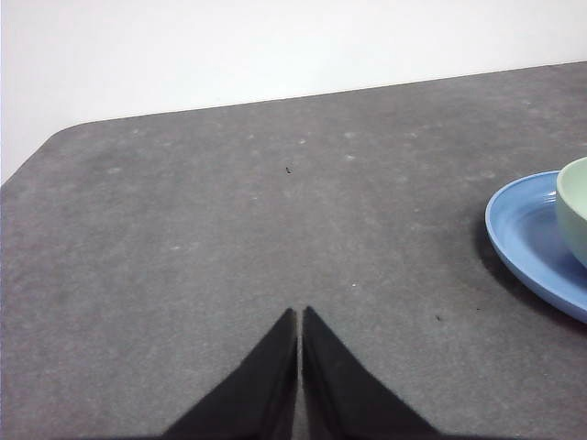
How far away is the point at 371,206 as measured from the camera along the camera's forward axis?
1.299 ft

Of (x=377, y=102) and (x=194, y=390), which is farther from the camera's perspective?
(x=377, y=102)

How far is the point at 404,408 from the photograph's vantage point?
73mm

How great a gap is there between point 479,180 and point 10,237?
45.9 centimetres

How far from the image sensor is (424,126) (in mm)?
551

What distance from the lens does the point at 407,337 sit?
262 millimetres

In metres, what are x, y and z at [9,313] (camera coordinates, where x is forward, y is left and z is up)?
(0.307, 0.214, -0.069)

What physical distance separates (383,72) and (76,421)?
2.121 feet

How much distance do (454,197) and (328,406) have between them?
35.6cm

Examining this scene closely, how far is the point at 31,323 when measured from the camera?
0.30m

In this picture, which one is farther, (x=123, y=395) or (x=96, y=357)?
(x=96, y=357)

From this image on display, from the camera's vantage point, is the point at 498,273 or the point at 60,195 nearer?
the point at 498,273

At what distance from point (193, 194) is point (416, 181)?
0.23m

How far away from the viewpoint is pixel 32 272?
0.35 meters

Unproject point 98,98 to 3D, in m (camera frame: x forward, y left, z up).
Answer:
(0.650, 0.313, 0.190)

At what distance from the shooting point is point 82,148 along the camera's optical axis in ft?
1.91

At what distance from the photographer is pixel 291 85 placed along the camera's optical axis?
2.250ft

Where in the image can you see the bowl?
(577, 215)
